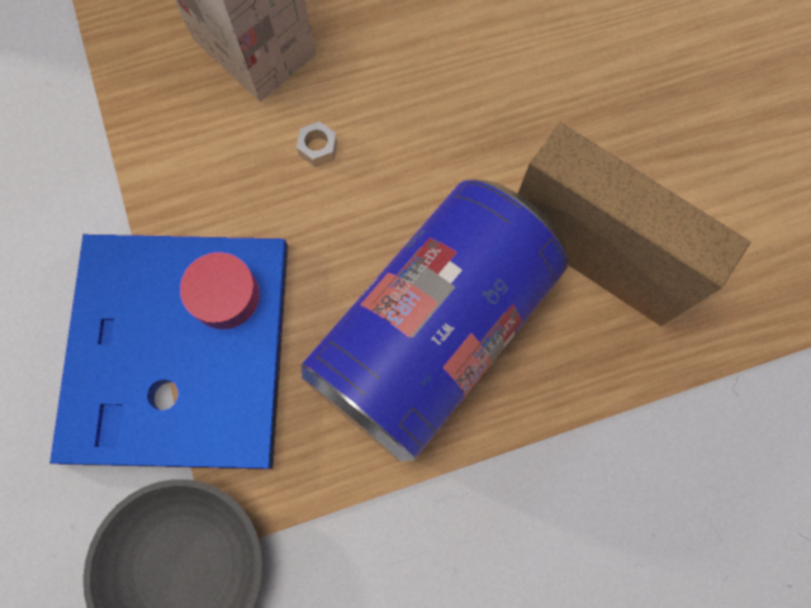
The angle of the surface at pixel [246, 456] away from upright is 90°.
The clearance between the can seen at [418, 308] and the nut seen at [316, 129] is 0.071 meters.
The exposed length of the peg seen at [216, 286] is 0.016 meters.
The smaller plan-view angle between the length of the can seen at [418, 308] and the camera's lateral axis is 51°.
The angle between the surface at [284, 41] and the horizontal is 90°.
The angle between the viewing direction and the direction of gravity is 15°.
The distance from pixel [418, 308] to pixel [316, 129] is 0.137 meters.
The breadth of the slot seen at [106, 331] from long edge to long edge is 0.007 meters.
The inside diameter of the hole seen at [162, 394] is 0.015 meters.
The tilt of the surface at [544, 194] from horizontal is 90°.
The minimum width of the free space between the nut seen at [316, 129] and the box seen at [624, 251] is 0.099 meters.
